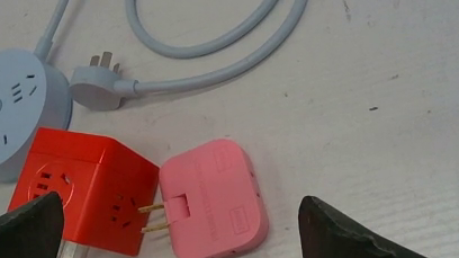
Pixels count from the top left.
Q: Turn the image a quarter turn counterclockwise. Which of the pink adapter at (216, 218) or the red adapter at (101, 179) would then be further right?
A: the pink adapter
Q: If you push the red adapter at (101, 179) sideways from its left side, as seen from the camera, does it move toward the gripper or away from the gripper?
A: toward the gripper
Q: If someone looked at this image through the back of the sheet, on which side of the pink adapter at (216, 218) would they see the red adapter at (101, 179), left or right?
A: right
